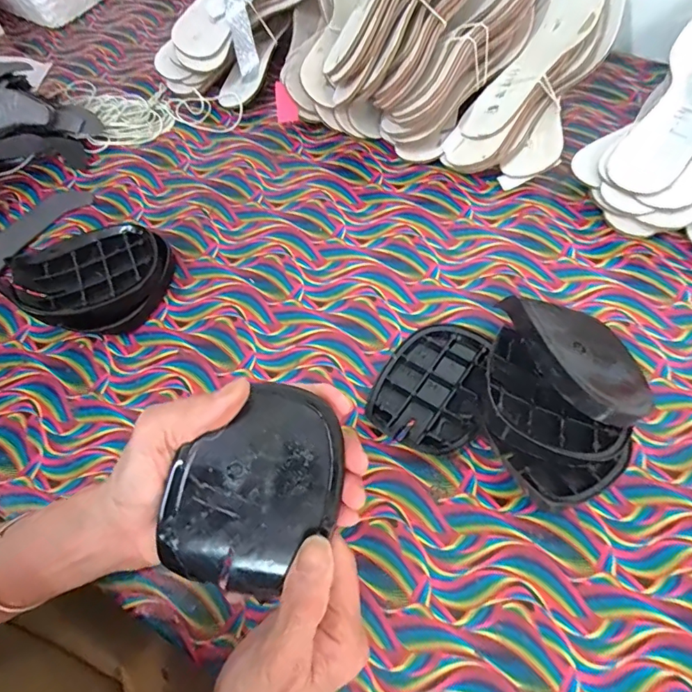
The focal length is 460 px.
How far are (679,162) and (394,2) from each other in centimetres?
30.5

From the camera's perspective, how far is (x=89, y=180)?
502 millimetres

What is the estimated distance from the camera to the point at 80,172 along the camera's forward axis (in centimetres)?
50.3

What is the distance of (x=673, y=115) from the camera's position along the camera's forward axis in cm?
44.3

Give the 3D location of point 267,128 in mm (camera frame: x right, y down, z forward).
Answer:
(-94, -259, 535)

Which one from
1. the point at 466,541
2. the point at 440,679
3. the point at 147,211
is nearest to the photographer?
the point at 440,679

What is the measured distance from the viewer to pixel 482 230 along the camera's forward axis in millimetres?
468

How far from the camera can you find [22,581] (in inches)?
10.65

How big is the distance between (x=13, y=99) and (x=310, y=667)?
61.3cm

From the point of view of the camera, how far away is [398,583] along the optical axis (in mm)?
329

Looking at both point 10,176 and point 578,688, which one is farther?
point 10,176

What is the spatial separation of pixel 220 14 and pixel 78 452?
51.5 cm

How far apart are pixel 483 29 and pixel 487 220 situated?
19.5 centimetres

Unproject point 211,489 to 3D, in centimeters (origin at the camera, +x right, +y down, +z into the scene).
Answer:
(-7.3, 7.7, 24.7)

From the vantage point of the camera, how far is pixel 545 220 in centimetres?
47.3

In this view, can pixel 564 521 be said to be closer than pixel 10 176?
Yes

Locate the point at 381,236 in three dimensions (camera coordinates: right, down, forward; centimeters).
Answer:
(3.4, -10.9, 46.3)

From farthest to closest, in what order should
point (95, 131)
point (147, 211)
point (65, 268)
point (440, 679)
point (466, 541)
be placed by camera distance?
point (95, 131), point (147, 211), point (65, 268), point (466, 541), point (440, 679)

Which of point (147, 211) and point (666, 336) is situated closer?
point (666, 336)

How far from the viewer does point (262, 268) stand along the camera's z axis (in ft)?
1.464

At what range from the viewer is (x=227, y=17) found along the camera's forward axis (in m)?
0.526

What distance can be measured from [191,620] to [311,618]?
0.444 feet

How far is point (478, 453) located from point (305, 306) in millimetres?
192
